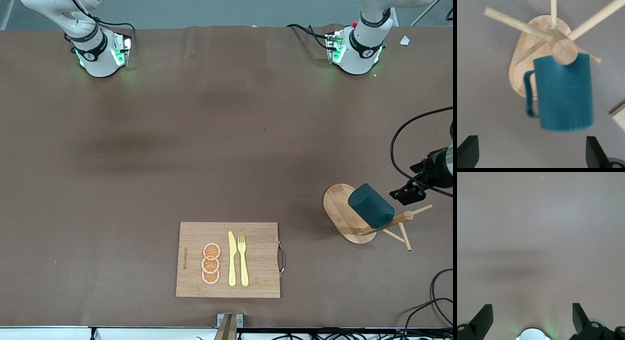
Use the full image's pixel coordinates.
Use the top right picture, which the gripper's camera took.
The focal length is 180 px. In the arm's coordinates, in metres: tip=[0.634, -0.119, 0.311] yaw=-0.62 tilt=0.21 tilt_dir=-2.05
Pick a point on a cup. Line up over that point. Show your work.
Cup: at (563, 92)
Spot straight below the gripper: (534, 91)
Error right in the image: about 0.037 m
Error up in the image: about 0.026 m
Image right, in the arm's axes = (cos(yaw), sin(yaw)) = (cos(-0.62), sin(-0.62)) = (0.814, -0.581)
Image up, in the arm's axes = (-sin(yaw), cos(yaw)) = (0.581, 0.814)
Move = error right * image right + error up * image up = 0.037 * (0.814, -0.581) + 0.026 * (0.581, 0.814) = (0.045, 0.000) m
Goal = tip + move = (0.634, -0.119) + (0.045, 0.000) = (0.679, -0.119) m
Distance to move = sqrt(0.045^2 + 0.000^2) = 0.045 m
Lined up already (within 0.02 m)? 0.045 >= 0.02, so no
